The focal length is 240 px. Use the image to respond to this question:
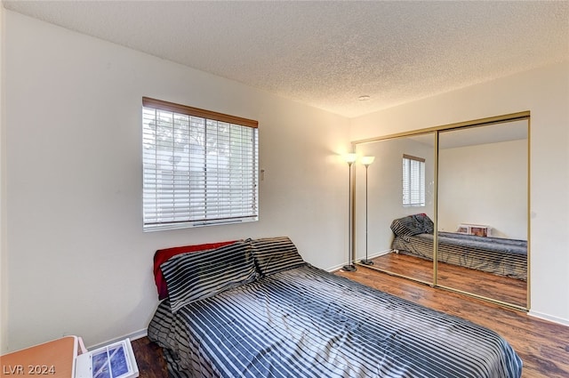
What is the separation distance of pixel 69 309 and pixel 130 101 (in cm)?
168

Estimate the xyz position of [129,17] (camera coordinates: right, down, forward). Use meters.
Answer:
(-1.08, -1.20, 1.68)

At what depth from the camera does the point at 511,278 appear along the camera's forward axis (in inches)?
110

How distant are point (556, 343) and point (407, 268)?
5.43 feet

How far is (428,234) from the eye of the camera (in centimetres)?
335

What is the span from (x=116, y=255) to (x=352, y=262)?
3.30 m

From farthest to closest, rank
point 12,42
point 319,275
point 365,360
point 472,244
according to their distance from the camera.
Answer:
point 472,244
point 319,275
point 12,42
point 365,360

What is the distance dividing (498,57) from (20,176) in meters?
3.93

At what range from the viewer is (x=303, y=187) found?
3.37 metres

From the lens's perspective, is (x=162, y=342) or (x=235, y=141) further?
(x=235, y=141)

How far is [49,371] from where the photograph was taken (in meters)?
1.25

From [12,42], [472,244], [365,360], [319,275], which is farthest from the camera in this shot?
[472,244]

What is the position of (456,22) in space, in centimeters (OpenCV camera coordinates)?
(124, -120, 173)

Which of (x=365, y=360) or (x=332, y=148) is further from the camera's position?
(x=332, y=148)

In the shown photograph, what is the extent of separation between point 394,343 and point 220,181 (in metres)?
2.05

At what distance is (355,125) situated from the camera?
3992mm

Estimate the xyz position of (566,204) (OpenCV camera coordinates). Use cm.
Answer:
(264, 14, 225)

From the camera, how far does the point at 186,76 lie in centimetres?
234

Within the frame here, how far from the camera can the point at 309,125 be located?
343 cm

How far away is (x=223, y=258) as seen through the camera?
7.47 feet

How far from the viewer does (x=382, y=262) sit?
3818 millimetres

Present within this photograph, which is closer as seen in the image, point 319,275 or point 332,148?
point 319,275

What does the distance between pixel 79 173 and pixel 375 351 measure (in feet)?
7.76
